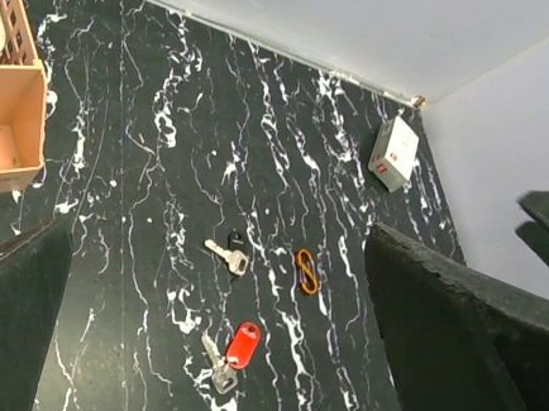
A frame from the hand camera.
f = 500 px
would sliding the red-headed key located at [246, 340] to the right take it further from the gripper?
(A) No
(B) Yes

(B)

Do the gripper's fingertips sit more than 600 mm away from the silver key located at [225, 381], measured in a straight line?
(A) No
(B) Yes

(A)

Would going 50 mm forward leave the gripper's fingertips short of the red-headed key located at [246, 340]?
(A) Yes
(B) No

(A)

